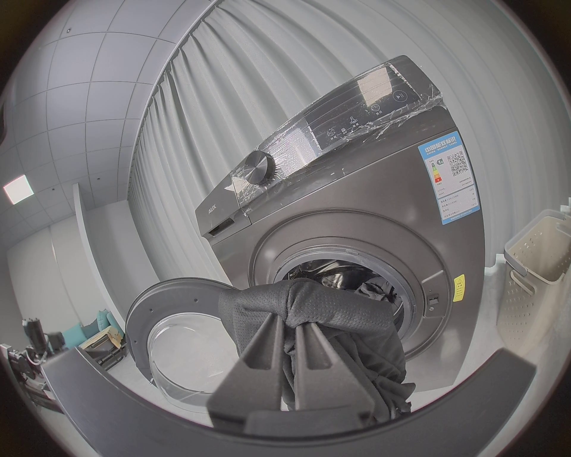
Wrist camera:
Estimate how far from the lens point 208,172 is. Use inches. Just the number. 40.7
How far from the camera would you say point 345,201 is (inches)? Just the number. 8.6
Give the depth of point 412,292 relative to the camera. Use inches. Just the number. 8.2
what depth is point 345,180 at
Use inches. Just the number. 8.1
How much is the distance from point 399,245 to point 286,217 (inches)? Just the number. 7.6
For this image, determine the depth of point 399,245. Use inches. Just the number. 8.0
